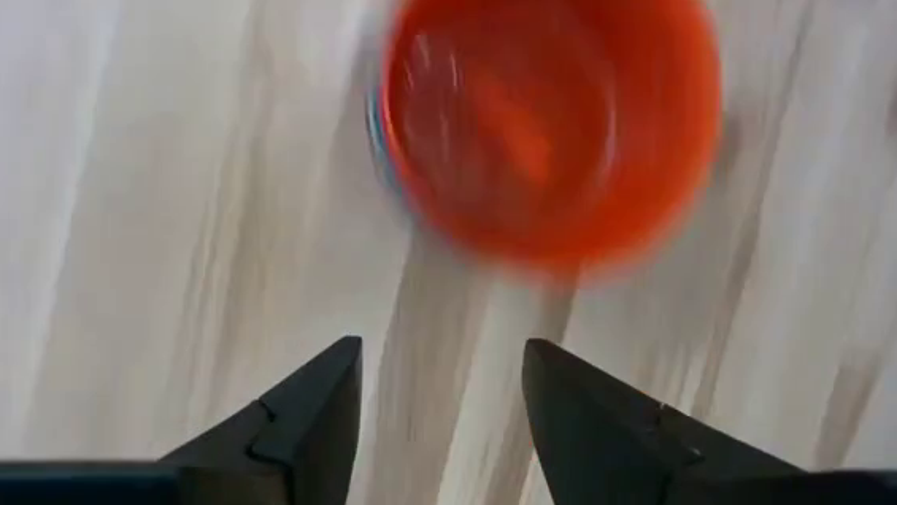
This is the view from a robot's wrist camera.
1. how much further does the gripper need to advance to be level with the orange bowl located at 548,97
15.2 centimetres
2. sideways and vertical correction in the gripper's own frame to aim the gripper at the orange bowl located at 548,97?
Right by 5.5 centimetres, then up by 5.1 centimetres
